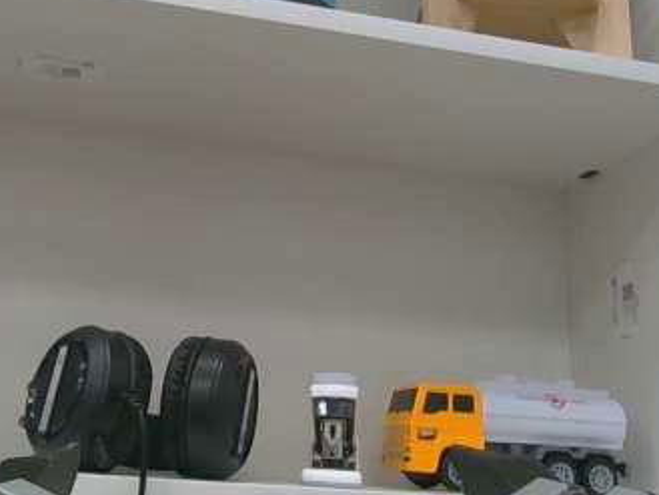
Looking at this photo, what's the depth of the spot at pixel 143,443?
46.2 centimeters

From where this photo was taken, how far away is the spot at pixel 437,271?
83.4 centimeters

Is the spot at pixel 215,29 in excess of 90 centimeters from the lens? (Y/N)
N

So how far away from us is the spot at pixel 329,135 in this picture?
76.3 centimeters

